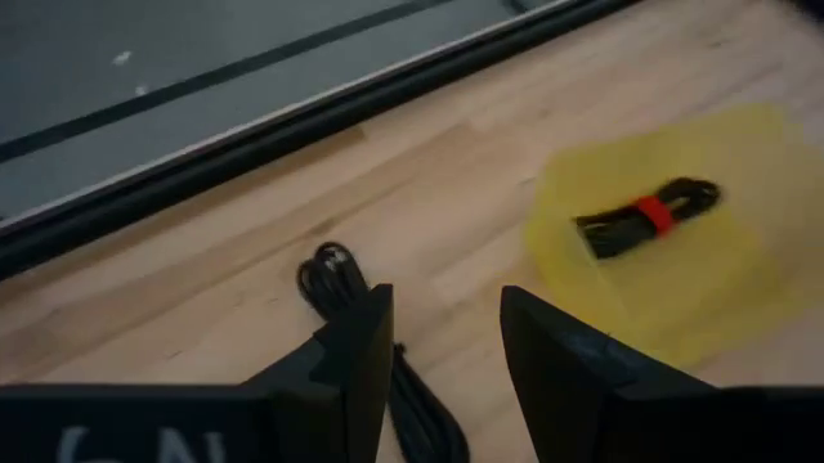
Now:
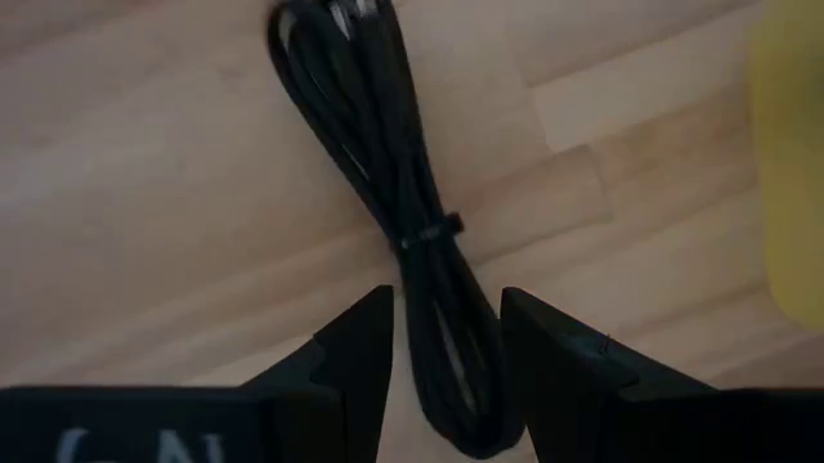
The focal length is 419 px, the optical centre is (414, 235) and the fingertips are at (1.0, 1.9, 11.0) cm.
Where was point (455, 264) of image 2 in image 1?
[408, 371]
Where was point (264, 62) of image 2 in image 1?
[296, 294]
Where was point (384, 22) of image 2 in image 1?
[350, 262]
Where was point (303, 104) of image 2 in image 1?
[314, 302]
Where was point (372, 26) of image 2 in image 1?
[346, 264]
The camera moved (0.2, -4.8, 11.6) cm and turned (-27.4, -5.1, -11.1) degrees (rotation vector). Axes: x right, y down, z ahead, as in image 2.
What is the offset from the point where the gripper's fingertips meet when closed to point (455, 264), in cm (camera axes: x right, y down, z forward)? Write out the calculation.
Match in image 1: (408, 371)
Lens distortion: small
With the camera's turn undone = (408, 371) rotated by (27.4, 5.1, 11.1) degrees = (439, 167)
Shift in y = 167 − 264 = -97 px
Pixels from centre = 167 − 235 = -68 px
Depth = (focal length × move down − pixels from centre × move ahead) / shift = (419 × (-4.8) − (-68) × 11.6) / (-97) = (-2011.2 − (-788.8)) / (-97) = -1222.4 / (-97) = 12.6 cm
Right of the camera = (x − centre x) × depth / focal length = (455 − 414) × 12.6 / 419 = 1.2 cm
Down from the camera = (y − centre y) × depth / focal length = (264 − 235) × 12.6 / 419 = 0.9 cm
From the fingertips = (right, down, depth) − fingertips = (1.2, 0.9, 12.6) − (1.0, 1.9, 11.0) = (0.2, -1.0, 1.6) cm
Would the fingertips close on that exact spot? no
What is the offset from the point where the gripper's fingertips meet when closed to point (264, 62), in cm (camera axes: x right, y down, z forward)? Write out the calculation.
Match in image 1: (296, 294)
Lens distortion: small
With the camera's turn undone = (296, 294) rotated by (27.4, 5.1, 11.1) degrees = (341, 68)
Shift in x = 341 − 264 = 77 px
Pixels from centre = 341 − 414 = -73 px
Depth = (focal length × move right − pixels from centre × move ahead) / shift = (419 × 0.2 − (-73) × 11.6) / 77 = (83.8 − (-846.8)) / 77 = 930.6 / 77 = 12.1 cm
Right of the camera = (x − centre x) × depth / focal length = (264 − 414) × 12.1 / 419 = -4.3 cm
Down from the camera = (y − centre y) × depth / focal length = (62 − 235) × 12.1 / 419 = -5.0 cm
From the fingertips = (right, down, depth) − fingertips = (-4.3, -5.0, 12.1) − (1.0, 1.9, 11.0) = (-5.3, -6.9, 1.1) cm
Would the fingertips close on that exact spot? no
